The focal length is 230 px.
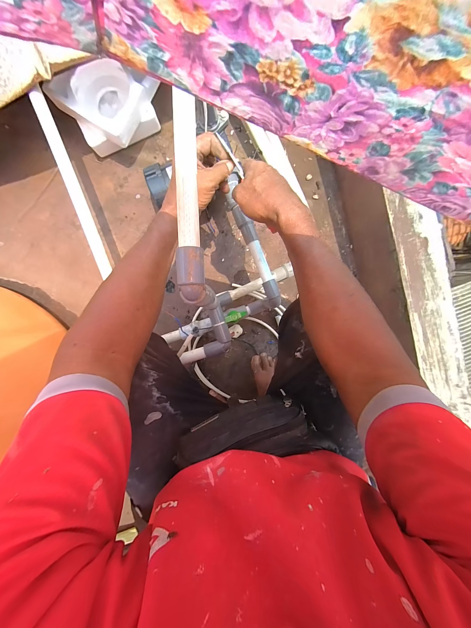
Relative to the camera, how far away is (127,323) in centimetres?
29.6

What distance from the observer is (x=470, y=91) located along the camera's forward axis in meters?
0.088

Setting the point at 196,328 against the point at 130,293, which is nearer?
the point at 130,293

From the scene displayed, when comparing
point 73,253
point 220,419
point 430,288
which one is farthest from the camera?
point 73,253

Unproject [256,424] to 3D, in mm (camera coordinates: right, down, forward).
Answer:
(29, 151, 311)

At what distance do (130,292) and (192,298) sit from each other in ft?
0.348

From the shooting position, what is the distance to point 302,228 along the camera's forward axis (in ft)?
0.979

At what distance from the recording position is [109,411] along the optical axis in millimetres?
226

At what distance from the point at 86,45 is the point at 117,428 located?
287 millimetres

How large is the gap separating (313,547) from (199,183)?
1.350ft

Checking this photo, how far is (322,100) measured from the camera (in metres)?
0.128

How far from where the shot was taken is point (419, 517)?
166 millimetres

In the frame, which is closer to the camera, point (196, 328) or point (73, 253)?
point (196, 328)

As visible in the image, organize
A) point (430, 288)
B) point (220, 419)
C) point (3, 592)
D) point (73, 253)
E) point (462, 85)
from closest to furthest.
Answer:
point (462, 85) → point (3, 592) → point (220, 419) → point (430, 288) → point (73, 253)

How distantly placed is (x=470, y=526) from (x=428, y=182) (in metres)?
0.235

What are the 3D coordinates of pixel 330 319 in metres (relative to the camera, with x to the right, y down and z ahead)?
(0.119, 0.007, 0.287)

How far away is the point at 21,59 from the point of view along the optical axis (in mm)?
466

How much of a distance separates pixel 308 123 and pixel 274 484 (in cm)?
29.0

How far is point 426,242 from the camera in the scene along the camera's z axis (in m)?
0.515

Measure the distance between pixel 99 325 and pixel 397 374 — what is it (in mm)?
347

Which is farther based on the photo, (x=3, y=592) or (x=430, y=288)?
(x=430, y=288)

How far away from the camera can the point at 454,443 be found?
0.186 metres

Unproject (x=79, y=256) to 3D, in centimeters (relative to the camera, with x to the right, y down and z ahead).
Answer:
(-49.2, -18.3, 71.9)
